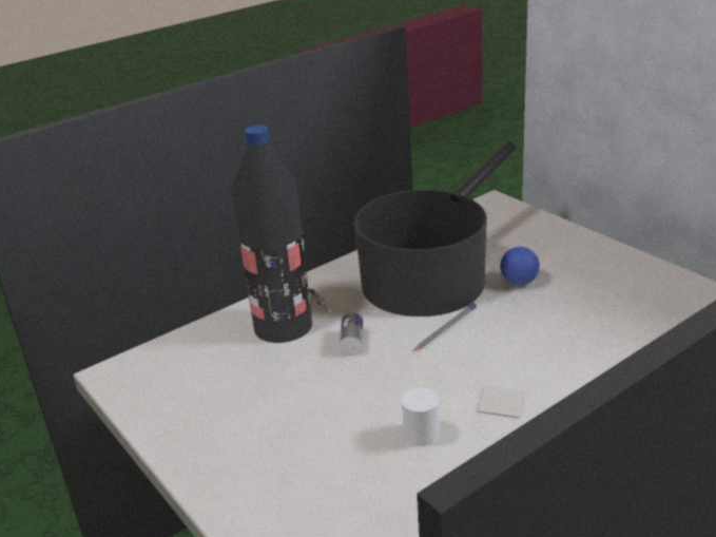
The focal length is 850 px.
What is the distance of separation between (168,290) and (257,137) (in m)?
0.54

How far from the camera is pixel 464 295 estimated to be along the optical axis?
1262 millimetres

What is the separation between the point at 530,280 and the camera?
1292mm

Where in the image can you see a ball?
[520, 266]

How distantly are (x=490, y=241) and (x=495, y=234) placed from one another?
2.4 cm

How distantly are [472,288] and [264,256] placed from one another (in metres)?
0.32

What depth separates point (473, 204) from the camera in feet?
4.33

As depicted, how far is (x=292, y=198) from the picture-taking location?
113.6 cm

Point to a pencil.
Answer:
(445, 326)

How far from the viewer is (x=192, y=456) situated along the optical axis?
1034mm

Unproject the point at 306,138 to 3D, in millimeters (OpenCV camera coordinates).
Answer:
(-98, -247, 1613)

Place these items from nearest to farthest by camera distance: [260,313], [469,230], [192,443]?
1. [192,443]
2. [260,313]
3. [469,230]

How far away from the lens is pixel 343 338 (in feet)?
3.85

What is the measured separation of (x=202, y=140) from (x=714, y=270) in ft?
2.91

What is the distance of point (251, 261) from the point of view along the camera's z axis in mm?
1167

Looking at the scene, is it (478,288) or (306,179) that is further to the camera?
(306,179)

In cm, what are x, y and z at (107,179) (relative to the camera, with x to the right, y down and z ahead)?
(-41.4, -14.6, 139.3)

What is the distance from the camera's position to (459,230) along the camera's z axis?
4.503ft

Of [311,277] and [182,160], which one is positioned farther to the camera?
[182,160]

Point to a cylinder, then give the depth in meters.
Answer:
(420, 417), 0.998 meters

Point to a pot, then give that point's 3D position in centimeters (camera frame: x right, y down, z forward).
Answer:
(425, 227), at (11.1, -6.8, 139.8)
